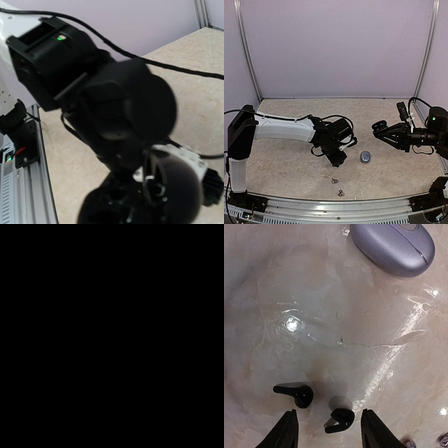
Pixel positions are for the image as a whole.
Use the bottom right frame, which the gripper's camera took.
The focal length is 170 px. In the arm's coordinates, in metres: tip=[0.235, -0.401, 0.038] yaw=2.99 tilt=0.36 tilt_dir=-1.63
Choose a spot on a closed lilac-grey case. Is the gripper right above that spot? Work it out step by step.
Closed lilac-grey case: pixel (393, 247)
Going straight down, the gripper lands at: (330, 397)
Offset right in the image ≈ 0.042 m
Offset up in the image ≈ 0.105 m
Image right, in the arm's axes = (cos(yaw), sin(yaw)) = (cos(2.99), sin(2.99)) = (-0.989, 0.151)
Image up, in the arm's axes = (-sin(yaw), cos(yaw)) = (-0.151, -0.989)
Move = offset right * image right + offset up * image up = 0.042 * (-0.989, 0.151) + 0.105 * (-0.151, -0.989) = (-0.057, -0.098) m
New position = tip + move = (0.235, -0.401) + (-0.057, -0.098) = (0.178, -0.499) m
Distance to move = sqrt((-0.057)^2 + (-0.098)^2) = 0.113 m
Lined up (within 0.02 m)? 0.113 >= 0.02, so no
